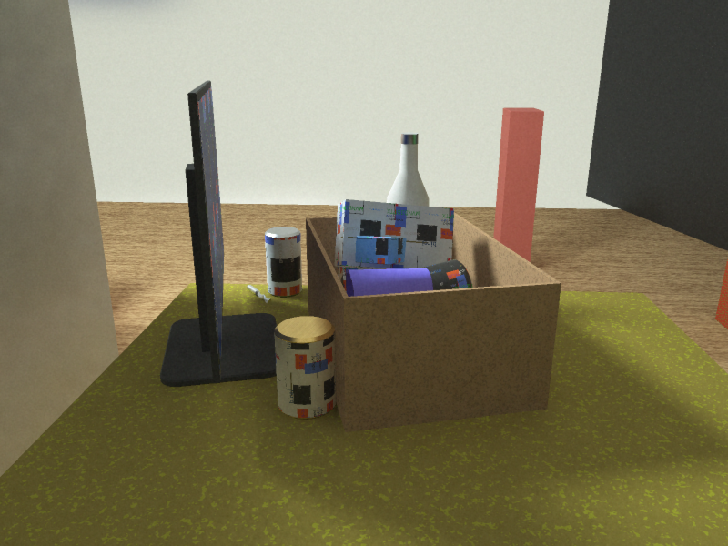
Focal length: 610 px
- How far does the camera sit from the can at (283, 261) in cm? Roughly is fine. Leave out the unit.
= 111
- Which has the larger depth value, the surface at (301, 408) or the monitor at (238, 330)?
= monitor at (238, 330)
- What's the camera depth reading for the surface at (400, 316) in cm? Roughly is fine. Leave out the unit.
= 69
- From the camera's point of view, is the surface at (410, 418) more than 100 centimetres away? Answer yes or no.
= No.
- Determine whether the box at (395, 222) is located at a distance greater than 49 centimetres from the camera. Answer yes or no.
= Yes.
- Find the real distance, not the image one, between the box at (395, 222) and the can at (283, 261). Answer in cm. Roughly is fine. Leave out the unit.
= 30
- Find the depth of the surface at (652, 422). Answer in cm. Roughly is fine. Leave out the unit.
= 74
